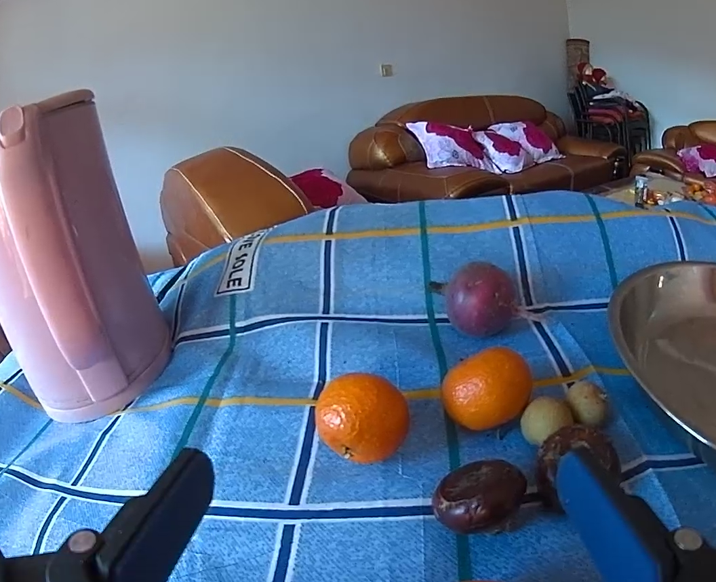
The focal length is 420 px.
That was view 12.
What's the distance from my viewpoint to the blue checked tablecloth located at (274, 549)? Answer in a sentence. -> It's 0.16 m away.
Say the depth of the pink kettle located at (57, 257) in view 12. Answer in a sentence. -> That's 0.18 m.
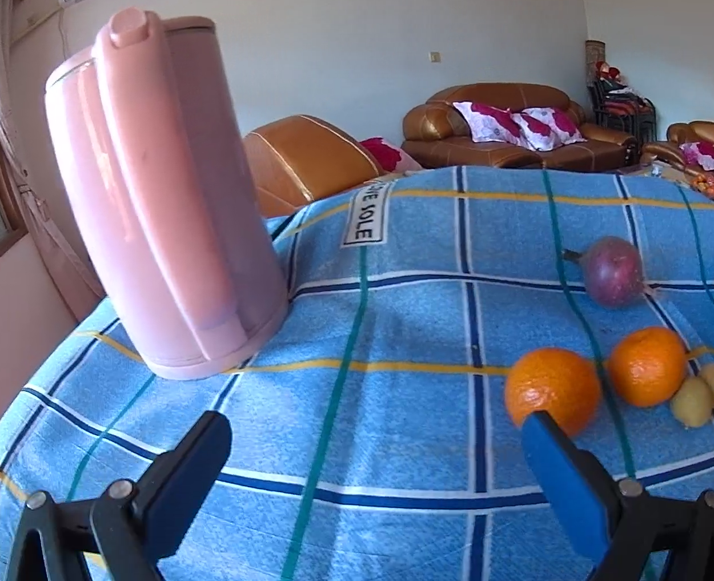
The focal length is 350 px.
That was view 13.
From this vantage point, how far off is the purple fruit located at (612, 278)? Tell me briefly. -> 0.19 m or so.
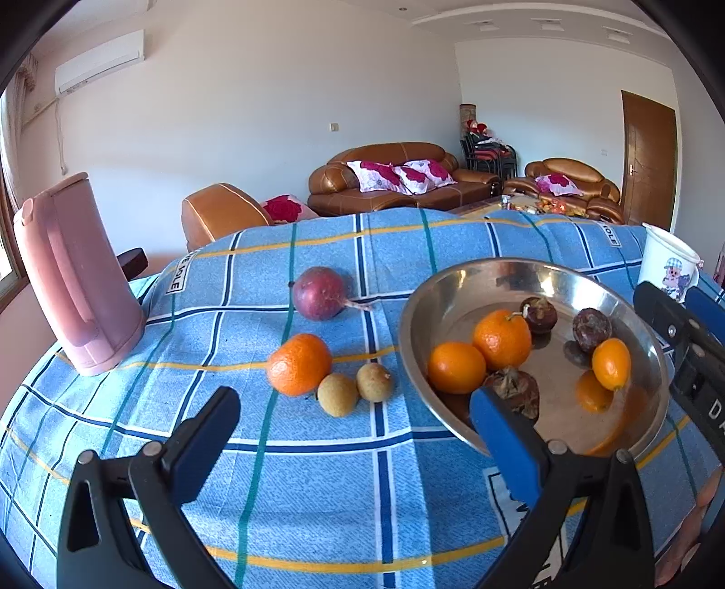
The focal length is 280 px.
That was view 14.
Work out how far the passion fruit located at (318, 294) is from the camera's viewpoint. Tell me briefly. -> Depth: 0.24 m.
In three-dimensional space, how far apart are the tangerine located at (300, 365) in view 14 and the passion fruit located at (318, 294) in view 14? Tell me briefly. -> About 0.08 m apart.
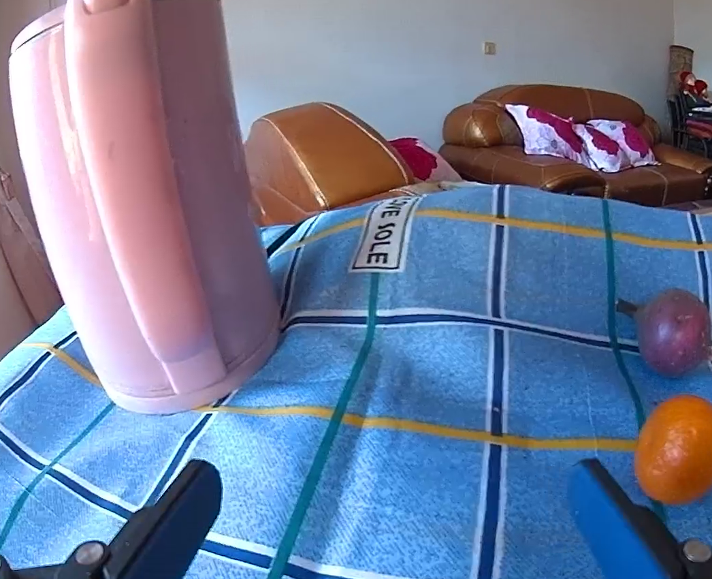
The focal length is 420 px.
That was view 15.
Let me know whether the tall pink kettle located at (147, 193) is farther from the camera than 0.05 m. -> yep
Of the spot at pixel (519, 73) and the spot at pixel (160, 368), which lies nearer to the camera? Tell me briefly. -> The spot at pixel (160, 368), by the look of it.
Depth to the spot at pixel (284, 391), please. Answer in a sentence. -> Its depth is about 0.22 m.
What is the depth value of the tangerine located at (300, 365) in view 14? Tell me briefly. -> Roughly 0.18 m from the viewpoint.
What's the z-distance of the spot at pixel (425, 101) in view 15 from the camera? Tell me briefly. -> About 2.34 m.
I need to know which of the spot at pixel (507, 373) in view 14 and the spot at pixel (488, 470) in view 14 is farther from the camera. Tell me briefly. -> Looks like the spot at pixel (507, 373) in view 14.
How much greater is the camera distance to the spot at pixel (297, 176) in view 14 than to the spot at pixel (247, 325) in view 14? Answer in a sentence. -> It's 2.08 m deeper.
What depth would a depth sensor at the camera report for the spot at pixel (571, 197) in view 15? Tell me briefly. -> Estimated at 0.28 m.
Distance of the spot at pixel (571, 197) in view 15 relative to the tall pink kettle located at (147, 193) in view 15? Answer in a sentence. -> My estimate is 0.27 m.
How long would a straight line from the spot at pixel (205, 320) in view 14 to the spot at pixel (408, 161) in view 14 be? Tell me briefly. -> About 2.98 m apart.
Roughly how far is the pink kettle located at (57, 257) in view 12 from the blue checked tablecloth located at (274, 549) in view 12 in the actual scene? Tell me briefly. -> Roughly 0.18 m.
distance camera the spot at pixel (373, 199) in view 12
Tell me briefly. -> About 2.39 m from the camera.
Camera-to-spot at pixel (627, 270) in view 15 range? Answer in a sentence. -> It's 0.24 m away.
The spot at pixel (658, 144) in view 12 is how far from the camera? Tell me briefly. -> Approximately 3.12 m.
